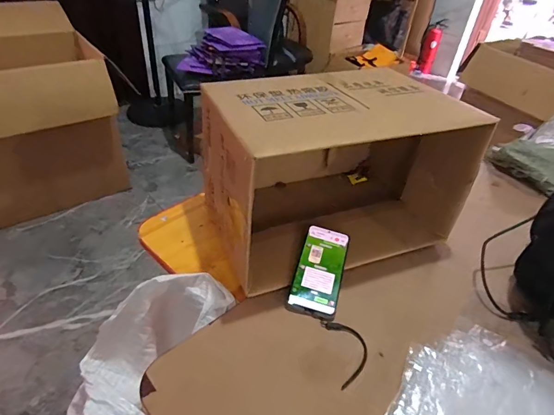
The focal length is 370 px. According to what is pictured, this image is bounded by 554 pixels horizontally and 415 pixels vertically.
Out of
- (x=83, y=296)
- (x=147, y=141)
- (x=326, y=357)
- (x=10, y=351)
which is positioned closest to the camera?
(x=326, y=357)

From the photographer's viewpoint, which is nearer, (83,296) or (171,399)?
(171,399)

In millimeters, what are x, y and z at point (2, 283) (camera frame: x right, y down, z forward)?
(-1068, 296, 1428)

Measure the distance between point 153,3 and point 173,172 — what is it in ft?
3.874

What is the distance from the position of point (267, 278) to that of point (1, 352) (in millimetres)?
1090

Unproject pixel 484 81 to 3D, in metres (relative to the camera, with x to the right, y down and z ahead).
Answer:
(1.326, -0.806, 2.348)

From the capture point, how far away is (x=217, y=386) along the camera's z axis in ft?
1.566

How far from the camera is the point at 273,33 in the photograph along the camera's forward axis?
201.0 centimetres

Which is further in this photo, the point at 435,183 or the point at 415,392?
the point at 435,183

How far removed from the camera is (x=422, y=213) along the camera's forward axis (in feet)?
2.275

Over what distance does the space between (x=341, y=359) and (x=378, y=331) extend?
7.6cm

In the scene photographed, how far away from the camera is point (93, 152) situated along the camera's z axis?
66.34 inches

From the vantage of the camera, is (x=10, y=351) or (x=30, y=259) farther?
(x=30, y=259)

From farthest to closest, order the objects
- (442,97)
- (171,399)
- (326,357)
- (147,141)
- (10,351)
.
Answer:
(147,141) → (10,351) → (442,97) → (326,357) → (171,399)

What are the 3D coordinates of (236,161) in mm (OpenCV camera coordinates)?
(-54, -62, 492)

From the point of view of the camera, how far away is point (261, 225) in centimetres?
67.8

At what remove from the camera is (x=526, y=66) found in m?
2.156

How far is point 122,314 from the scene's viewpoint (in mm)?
606

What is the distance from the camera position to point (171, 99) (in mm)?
2374

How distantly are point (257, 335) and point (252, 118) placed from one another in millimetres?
313

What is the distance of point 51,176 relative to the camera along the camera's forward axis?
1.652 m

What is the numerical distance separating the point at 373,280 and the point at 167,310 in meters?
0.366

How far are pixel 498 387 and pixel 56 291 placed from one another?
1451mm
